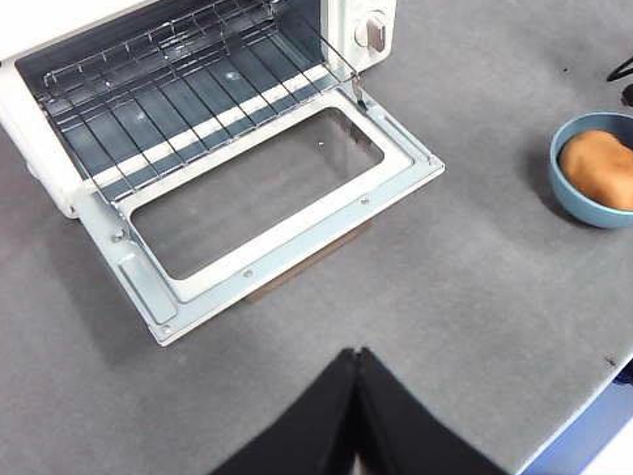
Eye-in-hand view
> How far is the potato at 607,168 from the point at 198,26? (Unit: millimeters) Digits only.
429
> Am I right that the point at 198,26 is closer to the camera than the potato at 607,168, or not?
no
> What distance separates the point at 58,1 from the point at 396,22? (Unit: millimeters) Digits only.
415
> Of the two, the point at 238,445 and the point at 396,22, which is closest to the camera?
point at 238,445
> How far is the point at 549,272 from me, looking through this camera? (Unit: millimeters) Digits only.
532
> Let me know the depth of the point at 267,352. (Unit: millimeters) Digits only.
498
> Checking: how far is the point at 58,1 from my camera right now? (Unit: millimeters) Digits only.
399
